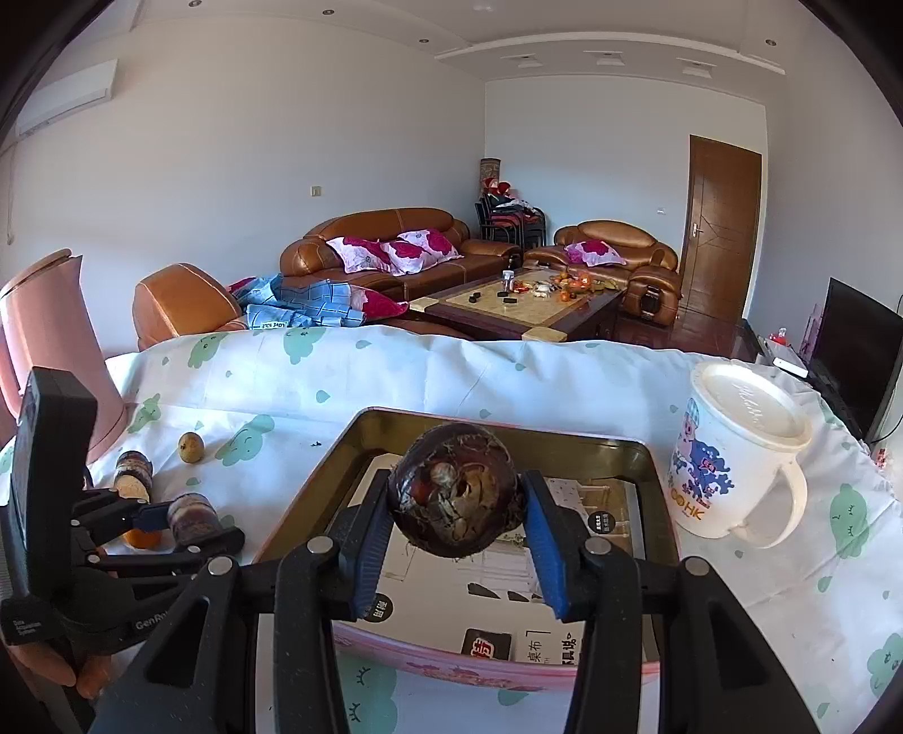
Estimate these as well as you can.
[INFO] the dark round fruit z-depth: 9.6 cm.
[INFO] the dark round fruit real width: 4.1 cm.
[INFO] the white mug located at [744, 432] depth (from camera): 13.7 cm.
[INFO] spatial distance the dark round fruit located at [456, 493] to the white mug located at [744, 432]: 16.0 cm.
